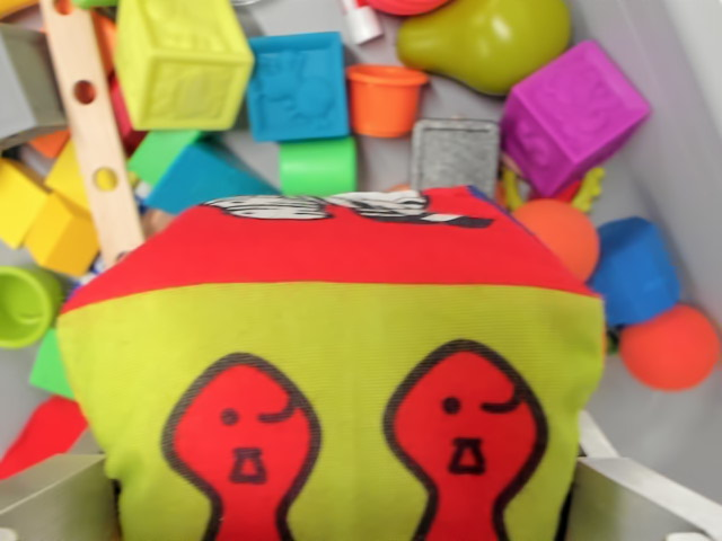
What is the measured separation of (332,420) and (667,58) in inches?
11.32

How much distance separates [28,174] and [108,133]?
82 millimetres

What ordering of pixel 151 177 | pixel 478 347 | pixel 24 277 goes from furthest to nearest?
1. pixel 24 277
2. pixel 151 177
3. pixel 478 347

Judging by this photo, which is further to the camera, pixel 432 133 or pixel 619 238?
pixel 619 238

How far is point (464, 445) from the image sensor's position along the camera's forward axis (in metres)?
0.078

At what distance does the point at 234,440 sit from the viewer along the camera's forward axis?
7.6 centimetres

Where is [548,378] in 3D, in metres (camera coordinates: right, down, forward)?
(0.024, 0.014, 0.078)

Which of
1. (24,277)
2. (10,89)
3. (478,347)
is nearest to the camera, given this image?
(478,347)

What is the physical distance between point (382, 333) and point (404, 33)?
0.992 ft

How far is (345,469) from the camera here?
0.077m

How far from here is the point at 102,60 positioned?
34.8 centimetres

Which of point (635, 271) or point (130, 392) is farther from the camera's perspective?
point (635, 271)

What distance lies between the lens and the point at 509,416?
0.255 feet

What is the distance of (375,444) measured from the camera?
76mm

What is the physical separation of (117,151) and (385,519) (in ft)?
1.050

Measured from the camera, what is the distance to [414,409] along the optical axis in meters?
0.076

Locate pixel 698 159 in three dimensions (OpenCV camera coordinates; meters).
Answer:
(0.175, -0.060, 0.306)

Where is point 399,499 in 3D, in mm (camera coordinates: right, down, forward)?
(4, 31, 78)

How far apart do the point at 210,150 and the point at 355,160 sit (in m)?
0.093

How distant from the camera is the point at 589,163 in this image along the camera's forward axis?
0.333 metres

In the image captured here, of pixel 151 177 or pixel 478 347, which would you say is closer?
pixel 478 347

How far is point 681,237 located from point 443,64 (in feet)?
0.600

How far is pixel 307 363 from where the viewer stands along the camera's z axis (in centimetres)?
7.5
